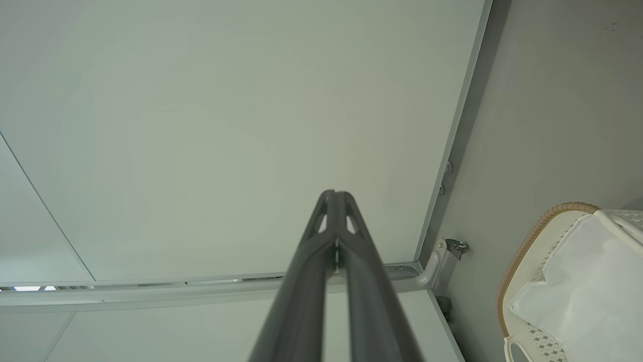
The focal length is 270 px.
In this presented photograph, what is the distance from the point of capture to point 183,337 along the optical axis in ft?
2.442

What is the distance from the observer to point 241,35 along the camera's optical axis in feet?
1.905

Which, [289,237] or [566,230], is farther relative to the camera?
[289,237]

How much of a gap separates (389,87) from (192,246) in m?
0.768

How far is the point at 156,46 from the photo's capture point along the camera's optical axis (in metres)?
0.573

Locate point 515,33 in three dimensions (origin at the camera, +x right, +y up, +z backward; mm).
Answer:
(445, 338, -587)

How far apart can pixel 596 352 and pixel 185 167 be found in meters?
0.899

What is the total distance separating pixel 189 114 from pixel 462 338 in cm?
102.8

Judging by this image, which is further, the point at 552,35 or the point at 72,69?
the point at 72,69

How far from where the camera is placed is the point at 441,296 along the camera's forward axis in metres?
0.939

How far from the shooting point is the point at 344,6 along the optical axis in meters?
0.561

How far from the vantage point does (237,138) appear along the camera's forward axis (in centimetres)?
70.3

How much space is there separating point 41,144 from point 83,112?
15.5 cm

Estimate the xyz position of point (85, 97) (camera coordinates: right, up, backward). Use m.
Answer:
(-0.542, 0.191, -0.603)

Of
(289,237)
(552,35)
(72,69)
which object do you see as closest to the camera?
(552,35)

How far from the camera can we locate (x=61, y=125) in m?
0.631

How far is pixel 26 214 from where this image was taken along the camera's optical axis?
71.7 centimetres

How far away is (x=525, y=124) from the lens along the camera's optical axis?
0.573 m

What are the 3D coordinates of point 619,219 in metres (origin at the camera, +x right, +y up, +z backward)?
(0.332, -0.044, -0.279)

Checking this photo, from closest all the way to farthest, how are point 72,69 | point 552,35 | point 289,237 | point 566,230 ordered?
point 566,230, point 552,35, point 72,69, point 289,237

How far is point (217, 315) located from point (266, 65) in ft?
2.340

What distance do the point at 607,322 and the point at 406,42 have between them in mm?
621

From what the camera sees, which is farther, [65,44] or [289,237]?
[289,237]
